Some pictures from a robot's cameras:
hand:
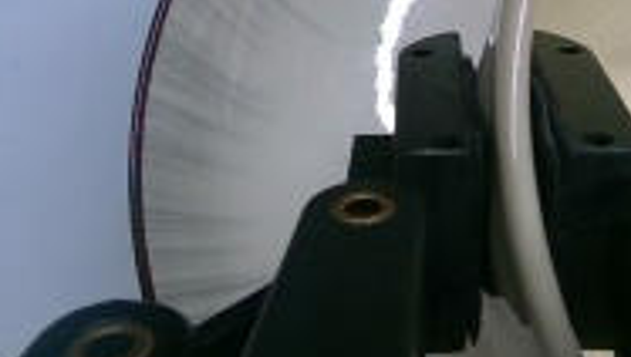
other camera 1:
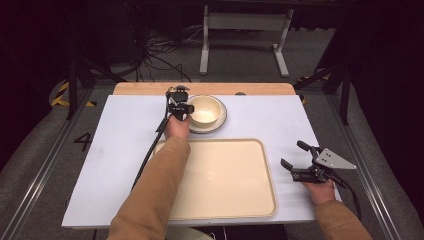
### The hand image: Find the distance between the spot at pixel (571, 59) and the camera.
around 3.6 inches

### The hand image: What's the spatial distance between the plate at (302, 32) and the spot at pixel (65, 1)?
around 2.0 inches

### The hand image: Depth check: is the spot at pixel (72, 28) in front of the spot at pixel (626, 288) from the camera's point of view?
no

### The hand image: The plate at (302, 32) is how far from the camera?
around 5.6 inches

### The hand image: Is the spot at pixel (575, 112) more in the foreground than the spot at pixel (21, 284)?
yes

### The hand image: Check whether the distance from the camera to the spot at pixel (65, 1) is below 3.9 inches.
no

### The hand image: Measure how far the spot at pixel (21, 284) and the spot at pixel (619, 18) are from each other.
around 4.8 inches

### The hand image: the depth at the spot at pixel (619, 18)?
around 5.4 inches

